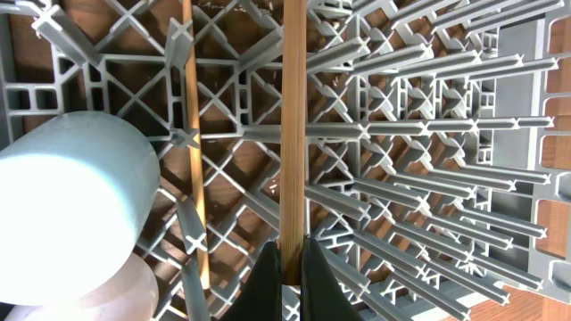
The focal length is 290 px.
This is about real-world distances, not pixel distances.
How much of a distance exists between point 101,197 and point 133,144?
0.049m

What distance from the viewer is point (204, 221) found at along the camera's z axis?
22.0 cm

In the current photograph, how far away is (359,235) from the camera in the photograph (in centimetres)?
27.3

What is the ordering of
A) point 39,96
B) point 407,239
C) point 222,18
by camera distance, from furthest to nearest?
point 407,239
point 222,18
point 39,96

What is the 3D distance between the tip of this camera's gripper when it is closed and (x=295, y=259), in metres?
0.012

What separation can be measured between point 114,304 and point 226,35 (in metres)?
0.193

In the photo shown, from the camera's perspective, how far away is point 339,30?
25.3cm

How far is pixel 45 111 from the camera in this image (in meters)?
0.179

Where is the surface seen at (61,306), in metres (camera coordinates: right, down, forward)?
(-0.106, 0.070, 0.137)

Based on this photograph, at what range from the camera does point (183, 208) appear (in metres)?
0.198

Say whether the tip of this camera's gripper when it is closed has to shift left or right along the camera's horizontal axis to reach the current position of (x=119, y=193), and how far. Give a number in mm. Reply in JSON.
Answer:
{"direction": "left", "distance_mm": 65}

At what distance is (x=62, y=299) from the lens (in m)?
0.106

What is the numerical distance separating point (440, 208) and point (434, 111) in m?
0.109

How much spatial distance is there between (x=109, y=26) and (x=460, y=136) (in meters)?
0.349

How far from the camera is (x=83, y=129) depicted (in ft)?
0.431

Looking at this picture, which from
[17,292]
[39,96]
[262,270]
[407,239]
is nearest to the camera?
[262,270]

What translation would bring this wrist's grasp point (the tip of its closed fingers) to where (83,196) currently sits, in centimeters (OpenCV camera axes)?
(-7.5, -2.1, 1.3)

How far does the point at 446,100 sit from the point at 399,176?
0.372 feet

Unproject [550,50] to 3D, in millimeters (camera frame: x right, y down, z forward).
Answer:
(287, -117, 308)

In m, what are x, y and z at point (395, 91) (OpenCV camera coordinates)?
(0.113, -0.068, 0.288)

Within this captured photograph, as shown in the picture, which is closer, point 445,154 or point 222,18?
point 222,18

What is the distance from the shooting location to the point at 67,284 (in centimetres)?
10.7

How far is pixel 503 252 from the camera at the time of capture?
1.147ft

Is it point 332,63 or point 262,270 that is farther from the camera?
point 332,63

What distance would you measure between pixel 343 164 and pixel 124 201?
0.185m

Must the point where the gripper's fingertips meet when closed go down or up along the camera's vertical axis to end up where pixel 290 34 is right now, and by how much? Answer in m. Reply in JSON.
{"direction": "up", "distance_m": 0.070}

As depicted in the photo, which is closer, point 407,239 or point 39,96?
point 39,96
